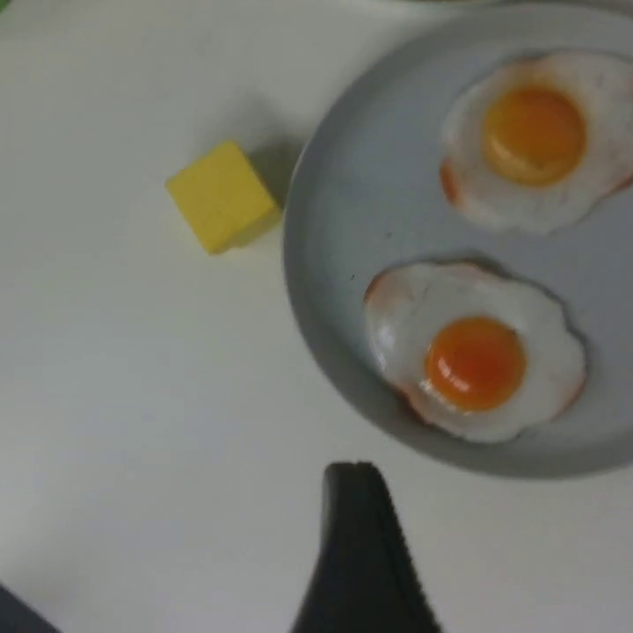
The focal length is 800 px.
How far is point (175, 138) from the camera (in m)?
0.364
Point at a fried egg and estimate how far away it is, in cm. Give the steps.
Pixel: (553, 130)
Opposite edges: (552, 230), (560, 52)
Span in the image = √((560 - 552)² + (230 - 52)²) = 178 px
Real span ≈ 7.0 cm
Depth = focal length · real span / span in the image = 800 · 7.0 / 178 = 31.5 cm
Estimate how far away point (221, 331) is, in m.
0.358
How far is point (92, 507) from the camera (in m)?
0.371
